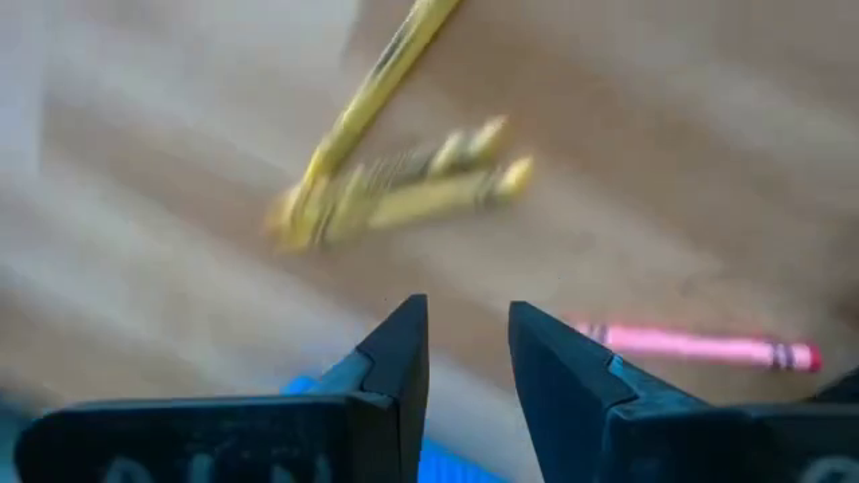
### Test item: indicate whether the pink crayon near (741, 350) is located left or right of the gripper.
right

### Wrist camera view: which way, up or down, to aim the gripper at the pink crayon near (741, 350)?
down

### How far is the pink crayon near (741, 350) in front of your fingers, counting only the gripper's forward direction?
about 3.9 centimetres

